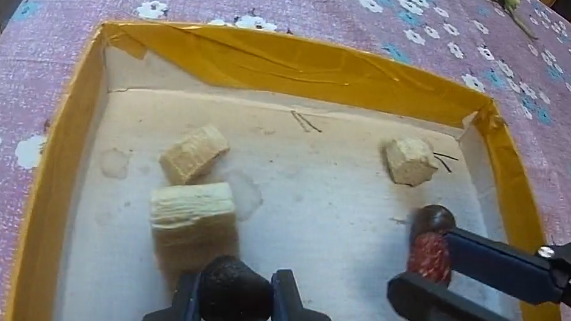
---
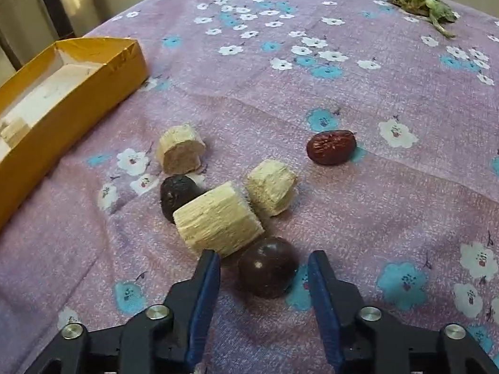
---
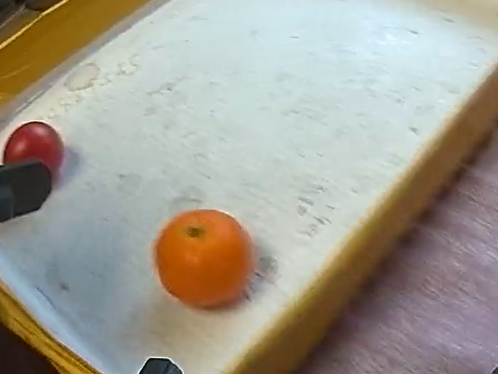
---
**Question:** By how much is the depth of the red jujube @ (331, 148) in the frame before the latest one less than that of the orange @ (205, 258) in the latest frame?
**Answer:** 1.2 in

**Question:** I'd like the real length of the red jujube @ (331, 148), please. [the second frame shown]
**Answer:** 1.1 in

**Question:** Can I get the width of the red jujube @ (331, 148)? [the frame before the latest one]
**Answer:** 0.8 in

